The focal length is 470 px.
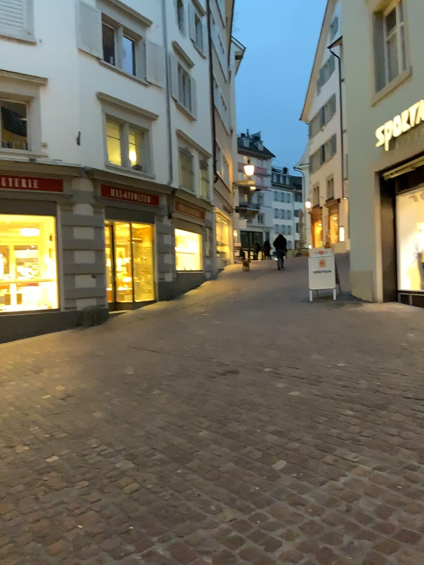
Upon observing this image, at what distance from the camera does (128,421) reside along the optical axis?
3828 mm

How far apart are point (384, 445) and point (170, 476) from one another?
1.28 meters

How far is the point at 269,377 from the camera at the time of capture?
176 inches

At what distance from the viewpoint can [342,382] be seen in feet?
13.3

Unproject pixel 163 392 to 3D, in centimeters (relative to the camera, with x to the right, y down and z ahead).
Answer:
(-46, 112, 449)

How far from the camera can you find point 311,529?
6.81 ft

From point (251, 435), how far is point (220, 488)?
691 millimetres

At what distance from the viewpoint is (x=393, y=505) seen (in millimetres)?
2180

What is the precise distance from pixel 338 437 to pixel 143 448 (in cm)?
131

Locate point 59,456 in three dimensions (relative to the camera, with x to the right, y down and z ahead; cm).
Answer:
(-106, 127, 329)

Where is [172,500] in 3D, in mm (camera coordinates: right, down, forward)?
(-206, 1192, 2486)

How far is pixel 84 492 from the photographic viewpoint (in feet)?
8.96

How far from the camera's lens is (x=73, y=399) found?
4707 millimetres

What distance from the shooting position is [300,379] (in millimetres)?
4273

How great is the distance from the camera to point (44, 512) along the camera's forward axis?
2.58 meters
